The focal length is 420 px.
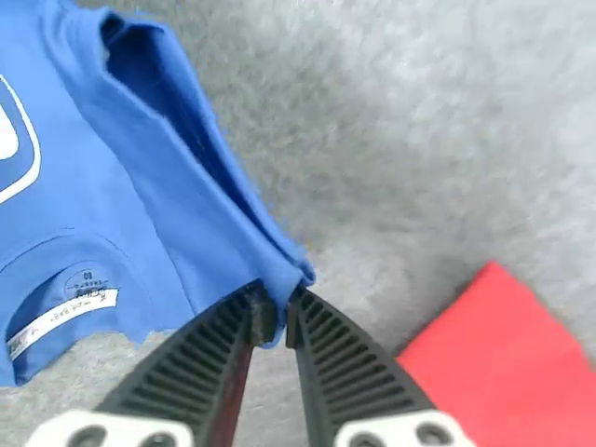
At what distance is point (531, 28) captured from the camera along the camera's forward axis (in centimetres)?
30.1

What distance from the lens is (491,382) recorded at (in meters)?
0.28

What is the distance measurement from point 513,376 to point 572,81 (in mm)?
219

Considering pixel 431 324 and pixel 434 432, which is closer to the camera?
pixel 434 432

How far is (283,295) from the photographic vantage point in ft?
0.43

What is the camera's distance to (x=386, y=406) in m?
0.08

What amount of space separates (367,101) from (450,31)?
76 millimetres

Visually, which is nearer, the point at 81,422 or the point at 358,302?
the point at 81,422

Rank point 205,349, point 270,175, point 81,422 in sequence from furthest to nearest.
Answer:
point 270,175 → point 205,349 → point 81,422

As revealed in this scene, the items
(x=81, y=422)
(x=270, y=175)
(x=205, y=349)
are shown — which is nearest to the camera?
(x=81, y=422)

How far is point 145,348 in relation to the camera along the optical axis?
0.894ft

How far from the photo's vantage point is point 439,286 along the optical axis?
0.31 m

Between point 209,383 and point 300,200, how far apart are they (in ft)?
0.66

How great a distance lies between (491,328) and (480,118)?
0.482 feet

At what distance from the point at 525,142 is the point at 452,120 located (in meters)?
0.06

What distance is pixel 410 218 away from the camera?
298 millimetres

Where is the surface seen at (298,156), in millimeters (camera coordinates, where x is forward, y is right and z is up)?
(279, -6, 45)

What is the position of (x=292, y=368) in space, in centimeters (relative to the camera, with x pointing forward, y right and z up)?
(29.3, -1.0, -10.0)

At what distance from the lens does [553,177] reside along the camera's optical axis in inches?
12.49

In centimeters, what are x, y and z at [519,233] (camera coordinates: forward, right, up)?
(31.7, 15.9, -0.7)

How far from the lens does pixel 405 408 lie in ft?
0.27

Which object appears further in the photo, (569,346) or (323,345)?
(569,346)

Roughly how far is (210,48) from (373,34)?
0.352ft
